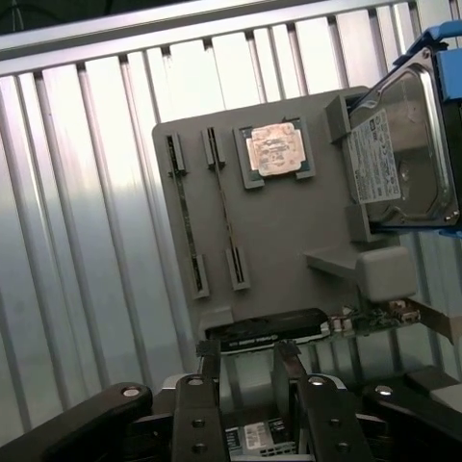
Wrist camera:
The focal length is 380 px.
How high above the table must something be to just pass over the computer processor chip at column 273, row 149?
2.2 centimeters.
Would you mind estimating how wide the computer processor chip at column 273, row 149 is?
4.8 centimeters.
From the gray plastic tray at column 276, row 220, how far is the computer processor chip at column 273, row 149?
6.4 centimeters.
